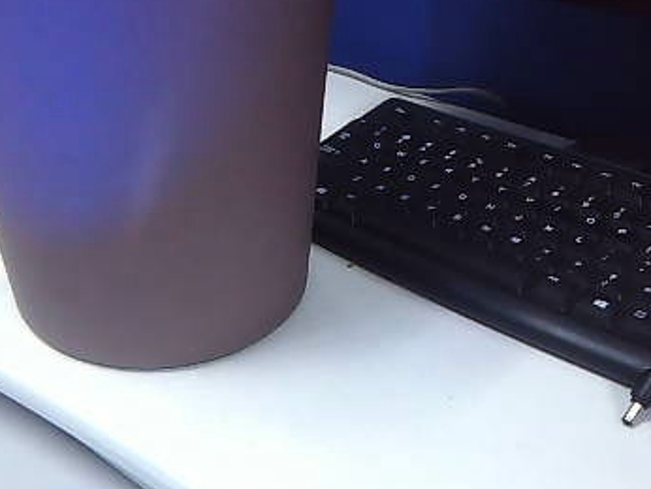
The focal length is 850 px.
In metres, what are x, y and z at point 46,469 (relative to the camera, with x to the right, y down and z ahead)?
(-0.143, 0.115, 0.423)

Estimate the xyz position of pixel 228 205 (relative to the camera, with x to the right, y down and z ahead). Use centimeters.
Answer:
(-4.3, -1.7, 37.9)

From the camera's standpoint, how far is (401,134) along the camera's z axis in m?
0.585

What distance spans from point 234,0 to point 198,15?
0.015 meters

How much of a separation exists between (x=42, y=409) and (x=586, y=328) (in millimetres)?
272

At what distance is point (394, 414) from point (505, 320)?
0.290 ft

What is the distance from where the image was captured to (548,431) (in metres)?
0.394

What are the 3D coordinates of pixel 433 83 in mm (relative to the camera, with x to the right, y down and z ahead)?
(91, -135, 748)

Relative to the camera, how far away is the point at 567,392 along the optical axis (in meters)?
0.418

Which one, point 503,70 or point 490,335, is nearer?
point 490,335

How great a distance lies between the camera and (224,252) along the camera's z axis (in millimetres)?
394

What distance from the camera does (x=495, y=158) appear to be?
55.4 cm

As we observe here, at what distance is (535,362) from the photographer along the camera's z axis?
1.433 feet

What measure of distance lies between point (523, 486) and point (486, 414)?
4.5cm

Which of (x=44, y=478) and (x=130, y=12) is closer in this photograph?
(x=130, y=12)

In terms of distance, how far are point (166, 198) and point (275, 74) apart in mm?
69

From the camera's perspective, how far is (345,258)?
515 mm

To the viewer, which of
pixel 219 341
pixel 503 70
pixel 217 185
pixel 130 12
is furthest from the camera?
pixel 503 70

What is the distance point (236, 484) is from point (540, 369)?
167mm

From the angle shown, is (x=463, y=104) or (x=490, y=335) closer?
(x=490, y=335)

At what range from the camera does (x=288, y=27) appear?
35.0 centimetres

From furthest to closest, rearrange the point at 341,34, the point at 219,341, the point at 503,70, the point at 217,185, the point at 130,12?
the point at 341,34 → the point at 503,70 → the point at 219,341 → the point at 217,185 → the point at 130,12

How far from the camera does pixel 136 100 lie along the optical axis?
33.7 cm
